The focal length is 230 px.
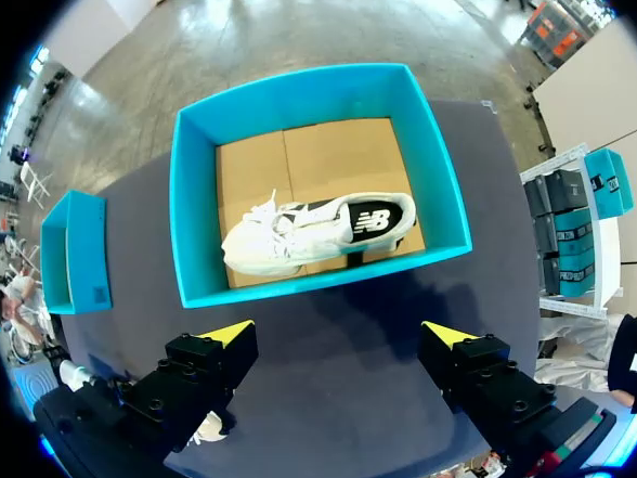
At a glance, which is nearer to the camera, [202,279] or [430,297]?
[202,279]

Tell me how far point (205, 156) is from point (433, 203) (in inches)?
15.58

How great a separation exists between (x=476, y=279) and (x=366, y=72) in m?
0.418

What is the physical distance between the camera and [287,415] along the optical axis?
1.174 ft

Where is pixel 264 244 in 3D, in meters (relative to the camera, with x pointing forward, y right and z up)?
(0.306, -0.073, -0.007)

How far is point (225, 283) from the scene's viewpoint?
0.374 meters

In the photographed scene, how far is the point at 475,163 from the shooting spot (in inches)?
15.07

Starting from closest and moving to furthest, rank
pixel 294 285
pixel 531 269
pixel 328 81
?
pixel 294 285, pixel 328 81, pixel 531 269

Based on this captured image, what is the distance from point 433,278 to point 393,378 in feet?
0.678

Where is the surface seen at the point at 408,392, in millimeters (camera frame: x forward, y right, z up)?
(348, 171, -304)

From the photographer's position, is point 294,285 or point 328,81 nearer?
point 294,285

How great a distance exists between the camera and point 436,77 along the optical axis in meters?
1.251

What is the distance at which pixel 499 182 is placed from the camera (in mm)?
375

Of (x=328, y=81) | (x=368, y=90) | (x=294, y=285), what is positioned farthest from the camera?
(x=368, y=90)

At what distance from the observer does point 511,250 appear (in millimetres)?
360

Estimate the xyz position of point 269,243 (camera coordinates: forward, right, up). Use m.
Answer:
(0.301, -0.066, -0.006)

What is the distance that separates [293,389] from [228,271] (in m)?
0.253

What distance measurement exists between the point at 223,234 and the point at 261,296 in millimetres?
199

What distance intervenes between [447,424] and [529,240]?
0.474 metres

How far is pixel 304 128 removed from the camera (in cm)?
39.9

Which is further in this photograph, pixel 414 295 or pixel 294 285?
pixel 414 295

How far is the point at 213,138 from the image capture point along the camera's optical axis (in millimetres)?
374

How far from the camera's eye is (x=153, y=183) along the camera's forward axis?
0.420 meters
